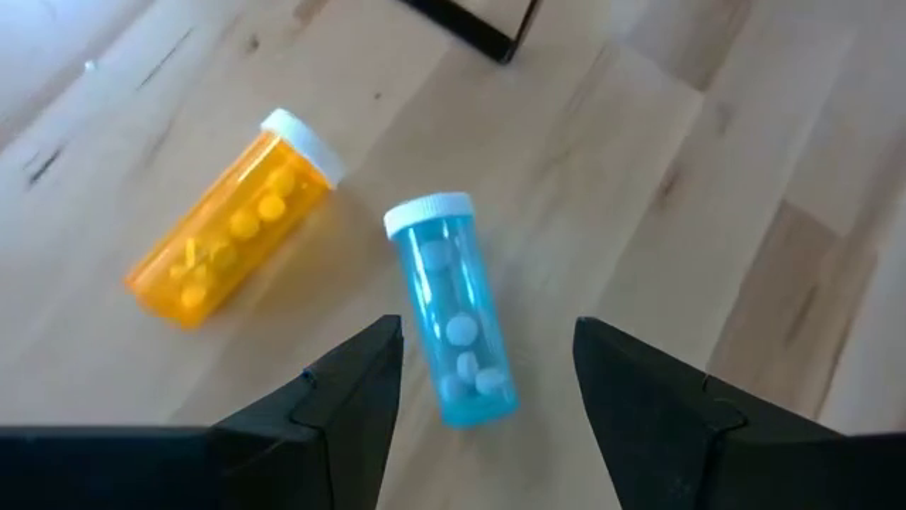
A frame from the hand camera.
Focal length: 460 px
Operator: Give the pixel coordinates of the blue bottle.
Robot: x=456, y=308
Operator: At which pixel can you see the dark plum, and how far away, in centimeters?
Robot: I'd need a view that shows the dark plum, and this one doesn't.
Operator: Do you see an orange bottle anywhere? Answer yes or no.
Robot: Yes
